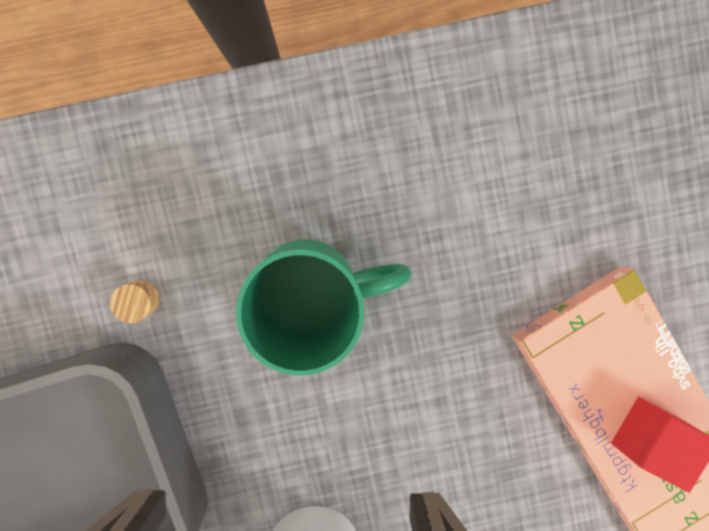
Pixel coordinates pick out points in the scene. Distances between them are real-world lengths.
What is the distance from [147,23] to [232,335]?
1121 millimetres

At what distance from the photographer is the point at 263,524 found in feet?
1.447

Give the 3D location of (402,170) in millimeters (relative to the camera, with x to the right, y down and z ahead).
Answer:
(36, -71, 417)

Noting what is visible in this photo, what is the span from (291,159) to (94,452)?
26.8 centimetres

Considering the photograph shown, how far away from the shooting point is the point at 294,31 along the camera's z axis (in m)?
1.301

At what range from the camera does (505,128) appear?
418 millimetres

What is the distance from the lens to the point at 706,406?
0.429 meters

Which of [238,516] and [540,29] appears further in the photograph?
[238,516]

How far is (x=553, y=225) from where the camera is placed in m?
0.428

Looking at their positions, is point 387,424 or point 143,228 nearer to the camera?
point 143,228

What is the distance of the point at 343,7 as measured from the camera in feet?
4.269

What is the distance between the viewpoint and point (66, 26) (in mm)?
1272

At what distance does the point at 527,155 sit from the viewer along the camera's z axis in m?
0.421

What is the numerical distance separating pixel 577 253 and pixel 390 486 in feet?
0.771

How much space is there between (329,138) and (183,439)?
0.252m

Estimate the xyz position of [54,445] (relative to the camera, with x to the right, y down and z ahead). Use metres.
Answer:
(-0.227, 0.137, 0.422)

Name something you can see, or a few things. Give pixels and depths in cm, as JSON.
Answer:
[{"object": "cylinder", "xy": [134, 301], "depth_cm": 39.3}, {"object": "box", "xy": [603, 383], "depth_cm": 42.3}, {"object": "mug", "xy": [308, 306], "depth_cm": 42.0}, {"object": "bin", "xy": [93, 442], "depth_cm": 42.3}, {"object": "cube", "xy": [663, 444], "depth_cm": 38.5}]

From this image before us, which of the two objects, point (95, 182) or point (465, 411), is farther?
point (465, 411)
